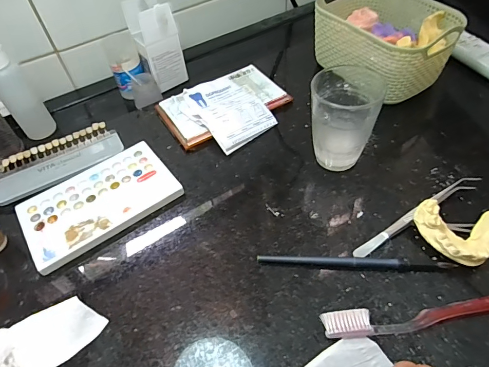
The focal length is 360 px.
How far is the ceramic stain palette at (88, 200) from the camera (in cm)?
37.7
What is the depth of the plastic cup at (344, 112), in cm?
37.1
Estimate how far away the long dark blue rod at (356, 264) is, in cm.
31.5
